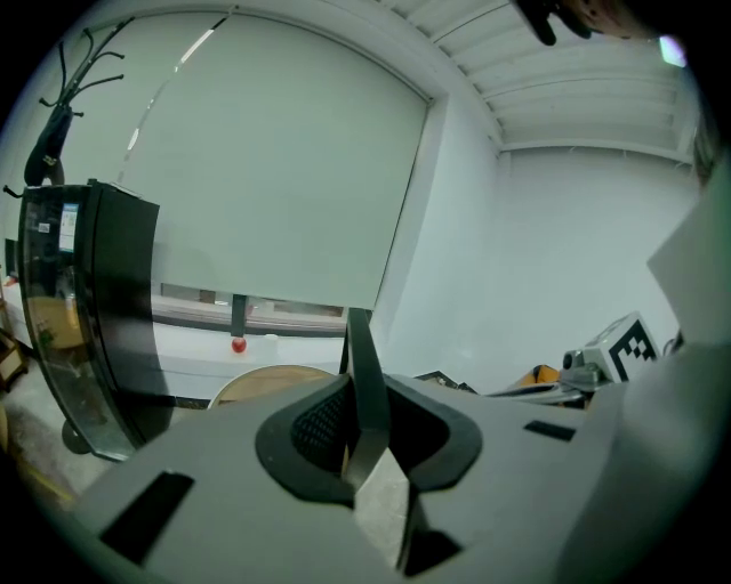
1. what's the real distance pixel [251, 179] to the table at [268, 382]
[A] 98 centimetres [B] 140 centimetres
A
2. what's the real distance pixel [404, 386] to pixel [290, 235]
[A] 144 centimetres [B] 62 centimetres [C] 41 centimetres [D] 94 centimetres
D
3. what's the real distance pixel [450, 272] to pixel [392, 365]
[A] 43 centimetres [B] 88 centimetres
B
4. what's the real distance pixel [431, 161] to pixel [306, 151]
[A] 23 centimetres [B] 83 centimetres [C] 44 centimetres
B
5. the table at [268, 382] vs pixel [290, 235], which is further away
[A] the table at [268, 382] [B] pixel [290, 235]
B
